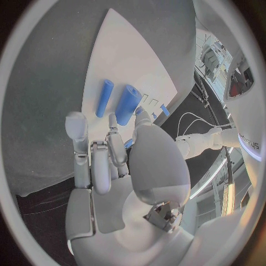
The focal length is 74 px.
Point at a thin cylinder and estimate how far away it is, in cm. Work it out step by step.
Pixel: (104, 98)
Edges: (99, 117), (109, 81)
Span in the image = √((109 − 99)² + (117 − 81)²) = 37 px
Actual span ≈ 4.8 cm
Distance = focal length × actual span / span in the image = 74 × 4.8 / 37 = 9.6 cm
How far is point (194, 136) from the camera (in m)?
0.32
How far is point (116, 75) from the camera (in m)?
0.09
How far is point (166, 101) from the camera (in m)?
0.30
